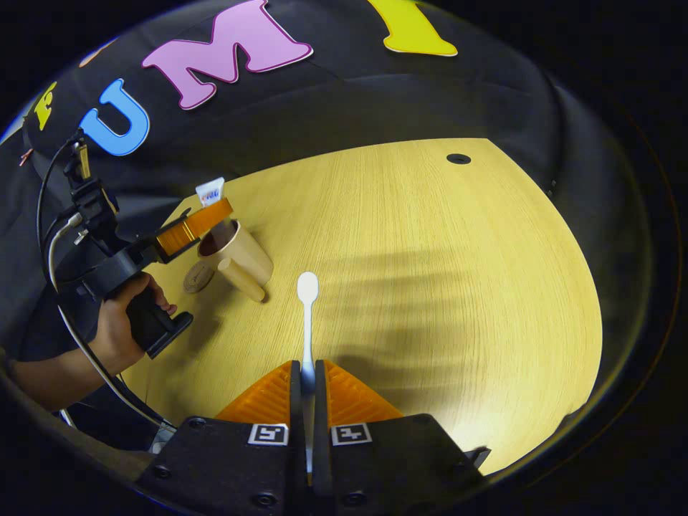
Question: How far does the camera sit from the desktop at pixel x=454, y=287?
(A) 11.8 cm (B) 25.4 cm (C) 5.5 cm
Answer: B

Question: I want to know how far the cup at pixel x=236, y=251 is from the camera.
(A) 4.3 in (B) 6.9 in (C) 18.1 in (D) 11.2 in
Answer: D

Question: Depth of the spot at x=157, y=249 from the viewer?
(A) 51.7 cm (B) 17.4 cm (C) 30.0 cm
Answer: B

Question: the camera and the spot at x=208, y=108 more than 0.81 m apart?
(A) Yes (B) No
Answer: B

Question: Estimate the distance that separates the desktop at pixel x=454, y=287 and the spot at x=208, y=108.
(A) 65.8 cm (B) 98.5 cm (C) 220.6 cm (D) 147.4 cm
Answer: A

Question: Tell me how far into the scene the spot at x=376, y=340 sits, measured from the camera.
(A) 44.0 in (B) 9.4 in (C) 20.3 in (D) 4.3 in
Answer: B

